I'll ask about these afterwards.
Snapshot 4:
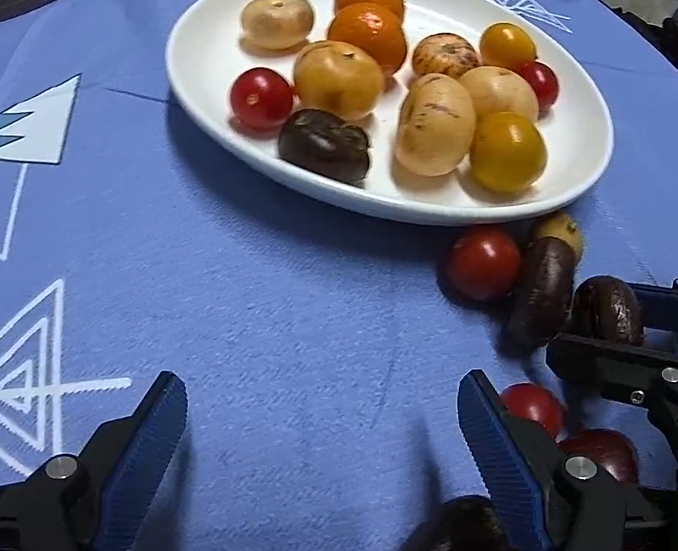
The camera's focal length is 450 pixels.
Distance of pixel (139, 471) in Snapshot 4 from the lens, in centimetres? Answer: 8.4 centimetres
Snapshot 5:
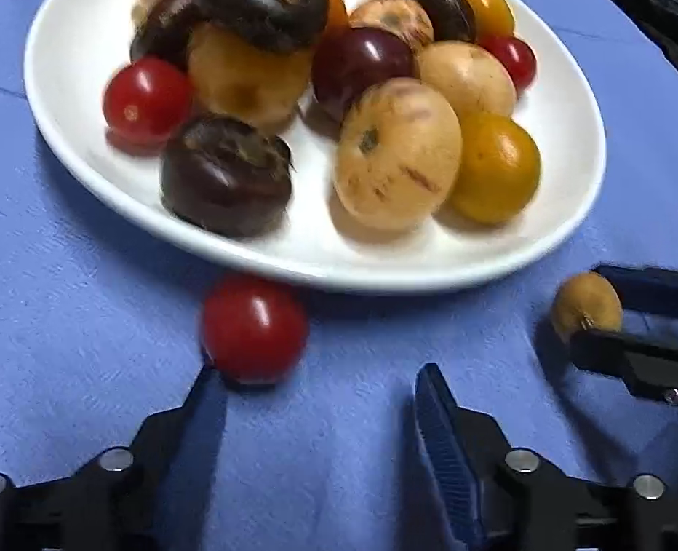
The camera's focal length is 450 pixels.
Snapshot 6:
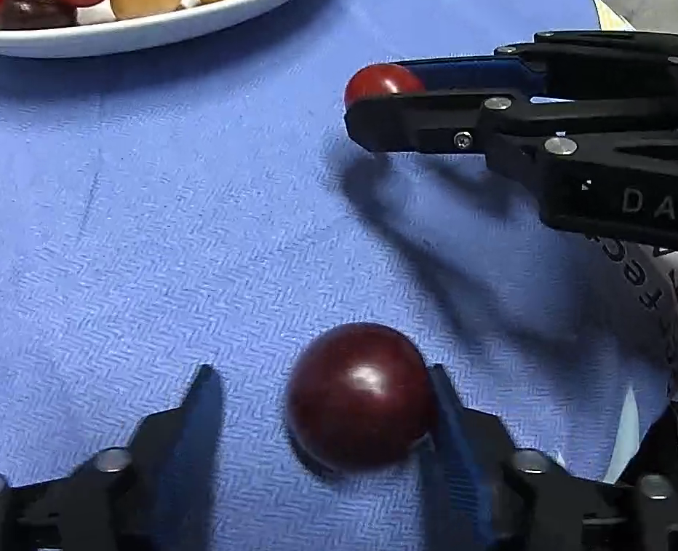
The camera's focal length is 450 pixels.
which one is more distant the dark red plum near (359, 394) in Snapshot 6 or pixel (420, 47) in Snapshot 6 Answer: pixel (420, 47) in Snapshot 6
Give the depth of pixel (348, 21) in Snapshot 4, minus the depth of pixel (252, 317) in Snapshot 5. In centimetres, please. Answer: 9.7 centimetres
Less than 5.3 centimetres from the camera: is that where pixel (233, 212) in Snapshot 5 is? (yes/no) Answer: no
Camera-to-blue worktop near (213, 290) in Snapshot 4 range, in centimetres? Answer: 16.9 centimetres
